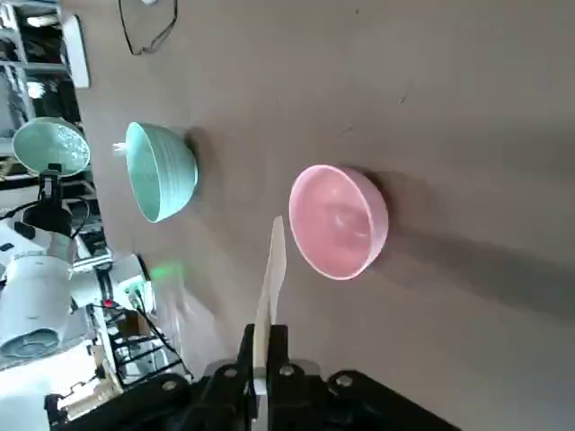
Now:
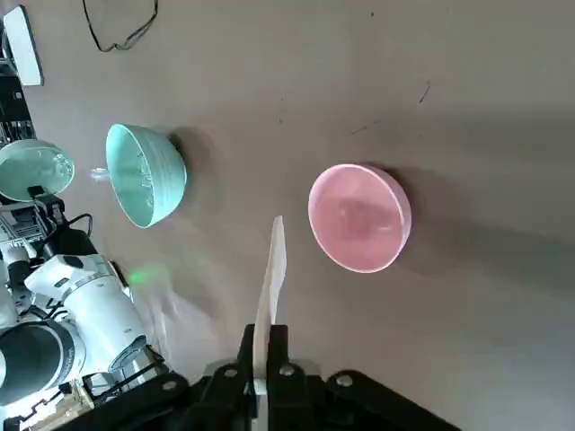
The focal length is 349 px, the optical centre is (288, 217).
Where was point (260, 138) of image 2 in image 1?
[257, 139]
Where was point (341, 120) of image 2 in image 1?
[327, 122]
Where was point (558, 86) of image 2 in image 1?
[534, 85]
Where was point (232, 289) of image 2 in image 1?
[233, 289]
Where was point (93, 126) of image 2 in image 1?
[126, 125]
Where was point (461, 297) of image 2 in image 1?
[438, 314]
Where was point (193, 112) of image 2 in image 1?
[203, 113]
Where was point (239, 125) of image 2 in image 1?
[240, 126]
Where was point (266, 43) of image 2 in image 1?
[263, 44]
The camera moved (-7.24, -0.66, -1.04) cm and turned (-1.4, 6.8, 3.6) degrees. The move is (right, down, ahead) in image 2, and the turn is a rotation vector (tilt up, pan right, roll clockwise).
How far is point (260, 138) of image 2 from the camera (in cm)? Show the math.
Same point in image 1: (257, 139)
Lens distortion: small
Corrected for the turn = (257, 139) rotated by (1.4, -6.8, -3.6) degrees = (209, 132)
Parallax in x = 209 − 260 = -51 px
Pixels from centre = 209 − 288 = -79 px
Depth = (focal length × move right − pixels from centre × move ahead) ÷ parallax = (349 × (-7.24) − (-79) × (-1.04)) ÷ (-51) = (-2526.76 − 82.16) ÷ (-51) = -2608.92 ÷ (-51) = 51.2 cm
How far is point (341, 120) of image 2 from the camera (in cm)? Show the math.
Same point in image 1: (327, 122)
Lens distortion: small
Corrected for the turn = (327, 122) rotated by (1.4, -6.8, -3.6) degrees = (279, 112)
Parallax in x = 279 − 341 = -62 px
Pixels from centre = 279 − 288 = -9 px
Depth = (focal length × move right − pixels from centre × move ahead) ÷ parallax = (349 × (-7.24) − (-9) × (-1.04)) ÷ (-62) = (-2526.76 − 9.36) ÷ (-62) = -2536.12 ÷ (-62) = 40.9 cm
